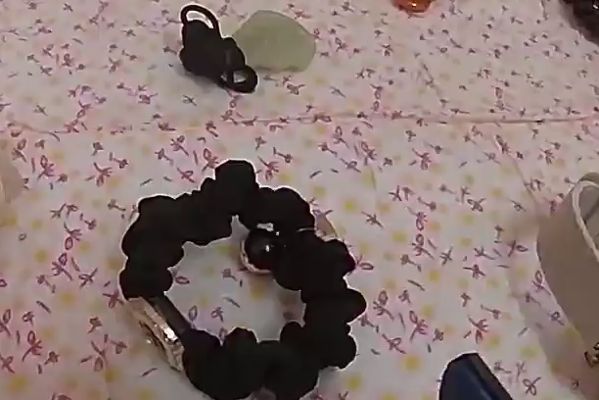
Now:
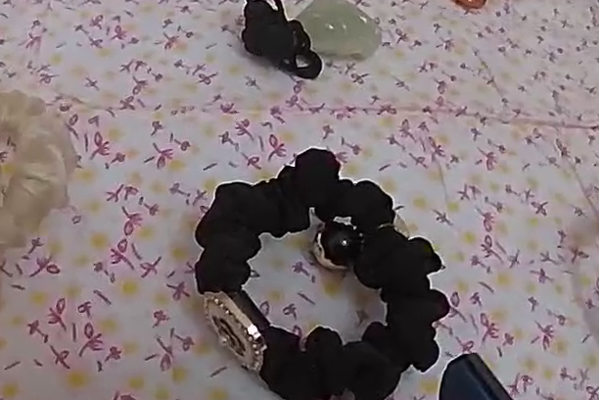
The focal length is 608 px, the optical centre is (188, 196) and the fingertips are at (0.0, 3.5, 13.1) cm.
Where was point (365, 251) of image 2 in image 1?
[286, 255]
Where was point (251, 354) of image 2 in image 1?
[172, 355]
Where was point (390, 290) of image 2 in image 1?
[308, 291]
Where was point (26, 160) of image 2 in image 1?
out of view
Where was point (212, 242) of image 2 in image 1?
[137, 253]
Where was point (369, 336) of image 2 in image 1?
[285, 336]
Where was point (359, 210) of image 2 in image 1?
[280, 216]
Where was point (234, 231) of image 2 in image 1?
[154, 242]
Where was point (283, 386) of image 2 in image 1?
[206, 385]
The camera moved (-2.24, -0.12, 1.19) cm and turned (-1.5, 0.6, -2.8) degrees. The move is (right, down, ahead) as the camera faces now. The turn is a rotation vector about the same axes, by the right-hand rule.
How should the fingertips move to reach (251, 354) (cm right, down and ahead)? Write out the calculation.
In image 1: (172, 355)
Lens distortion: small
With the camera's turn undone = (172, 355) rotated by (1.5, -0.6, 2.8) degrees = (158, 337)
Disparity in x = 158 − 251 = -93 px
Pixels from centre = 158 − 188 = -30 px
Depth = (focal length × move right − pixels from centre × move ahead) / disparity = (608 × (-2.24) − (-30) × 1.19) / (-93) = (-1361.92 − (-35.7)) / (-93) = -1326.22 / (-93) = 14.3 cm
Right of the camera = (x − centre x) × depth / focal length = (251 − 188) × 14.3 / 608 = 1.5 cm
Down from the camera = (y − centre y) × depth / focal length = (354 − 196) × 14.3 / 608 = 3.7 cm
Offset = (right, down, depth) − fingertips = (1.5, 3.7, 14.3) − (0.0, 3.5, 13.1) = (1.5, 0.2, 1.2) cm
Would the fingertips close on that exact spot? maybe
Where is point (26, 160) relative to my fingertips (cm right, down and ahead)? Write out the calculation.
In image 1: out of view, so can't triangulate
Depth by eye ≈ 15.3 cm
Right of the camera = (x − centre x) × depth / focal length = (26 − 188) × 15.3 / 608 = -4.1 cm
Down from the camera = (y − centre y) × depth / focal length = (160 − 196) × 15.3 / 608 = -0.9 cm
Offset = (right, down, depth) − fingertips = (-4.1, -0.9, 15.3) − (0.0, 3.5, 13.1) = (-4.1, -4.4, 2.2) cm
Would the fingertips close on that exact spot? no
